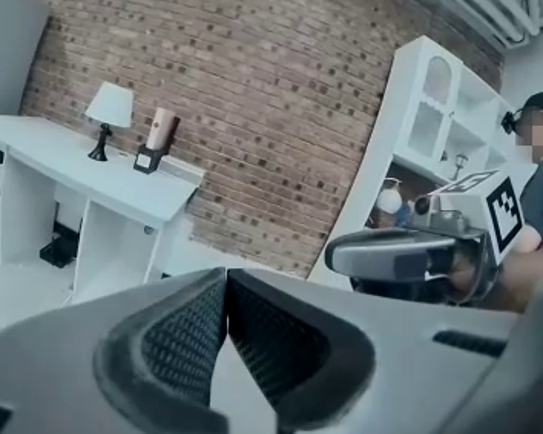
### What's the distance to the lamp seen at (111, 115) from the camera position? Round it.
74 centimeters

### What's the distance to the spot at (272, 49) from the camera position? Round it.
107 centimeters

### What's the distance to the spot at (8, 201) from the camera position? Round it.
68 centimeters

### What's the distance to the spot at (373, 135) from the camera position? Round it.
125 centimeters

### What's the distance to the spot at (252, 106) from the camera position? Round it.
117 centimeters

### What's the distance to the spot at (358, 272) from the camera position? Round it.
21 centimeters

